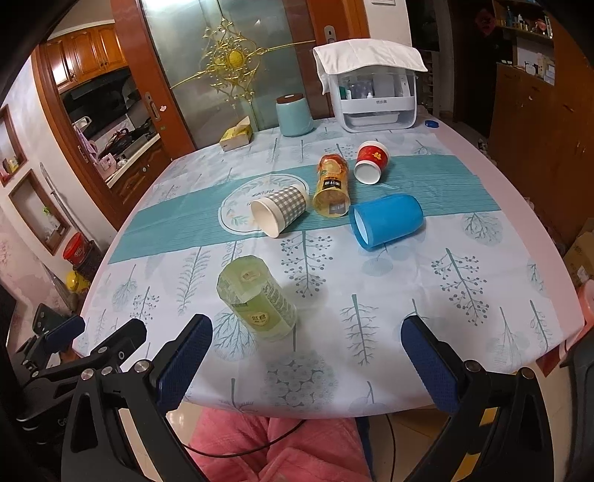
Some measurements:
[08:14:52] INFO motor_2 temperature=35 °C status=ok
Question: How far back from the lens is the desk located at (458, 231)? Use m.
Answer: 0.38 m

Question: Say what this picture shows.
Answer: It shows a table with a leaf-patterned cloth and several cups on it, seen from behind a pair of dark gripper arms.

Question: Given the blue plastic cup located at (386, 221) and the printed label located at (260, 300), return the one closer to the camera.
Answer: the printed label

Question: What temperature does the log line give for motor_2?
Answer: The log line gives 35 °C for motor_2.

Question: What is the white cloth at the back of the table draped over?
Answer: A white storage box with clear panels.

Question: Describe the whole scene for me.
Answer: A rounded table covered in a white cloth with tree and leaf prints stands in a home, with several cups standing or lying on it. Behind it are frosted glass doors with a gold ornament, and wooden kitchen cabinets can be seen to the left. Dark gripper arms reach in at the bottom, and someone's pink trousers show below the table edge.

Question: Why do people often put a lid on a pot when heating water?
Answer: A lid keeps the heat in, so the water boils sooner.

